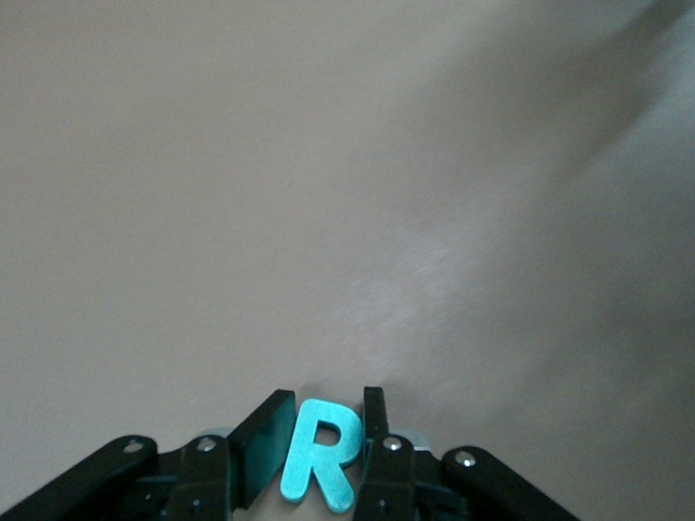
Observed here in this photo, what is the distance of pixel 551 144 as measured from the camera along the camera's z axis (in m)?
0.209

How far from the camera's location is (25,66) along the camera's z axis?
0.234 meters

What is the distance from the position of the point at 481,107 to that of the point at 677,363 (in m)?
0.146

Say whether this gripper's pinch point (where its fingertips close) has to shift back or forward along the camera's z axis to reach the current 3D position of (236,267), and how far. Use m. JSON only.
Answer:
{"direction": "forward", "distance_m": 0.021}

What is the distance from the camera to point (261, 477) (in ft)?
0.408

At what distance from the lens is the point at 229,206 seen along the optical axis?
0.198m

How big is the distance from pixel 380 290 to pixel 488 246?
5.3cm

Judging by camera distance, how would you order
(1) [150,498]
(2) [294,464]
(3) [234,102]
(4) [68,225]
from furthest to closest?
1. (3) [234,102]
2. (4) [68,225]
3. (2) [294,464]
4. (1) [150,498]

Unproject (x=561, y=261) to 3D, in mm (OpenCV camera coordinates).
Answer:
(93, -2, 185)

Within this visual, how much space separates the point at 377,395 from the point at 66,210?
168mm

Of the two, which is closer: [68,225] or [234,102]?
[68,225]

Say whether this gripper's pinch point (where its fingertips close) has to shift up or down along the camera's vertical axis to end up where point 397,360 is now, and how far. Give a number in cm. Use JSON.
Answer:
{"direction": "up", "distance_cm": 2.4}

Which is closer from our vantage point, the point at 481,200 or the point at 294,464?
the point at 294,464

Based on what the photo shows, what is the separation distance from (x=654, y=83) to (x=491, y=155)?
0.105 metres

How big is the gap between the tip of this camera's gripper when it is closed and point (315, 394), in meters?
0.012

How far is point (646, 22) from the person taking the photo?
242mm

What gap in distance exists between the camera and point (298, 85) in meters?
0.227

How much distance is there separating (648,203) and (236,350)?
0.651 ft

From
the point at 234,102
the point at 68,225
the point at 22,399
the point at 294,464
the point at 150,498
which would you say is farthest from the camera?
the point at 234,102

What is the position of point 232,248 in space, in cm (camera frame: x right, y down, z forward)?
(-5.3, -0.8, 18.9)

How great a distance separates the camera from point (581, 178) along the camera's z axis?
0.202 m

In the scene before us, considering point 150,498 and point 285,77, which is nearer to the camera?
point 150,498

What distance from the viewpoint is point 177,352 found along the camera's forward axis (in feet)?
0.561

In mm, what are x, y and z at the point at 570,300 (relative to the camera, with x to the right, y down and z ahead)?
(93, 15, 178)

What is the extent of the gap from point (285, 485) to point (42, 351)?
11.6 cm

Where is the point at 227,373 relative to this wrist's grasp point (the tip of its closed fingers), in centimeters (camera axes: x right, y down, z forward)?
(-3.9, -1.9, 0.3)

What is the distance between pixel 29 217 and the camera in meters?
0.197
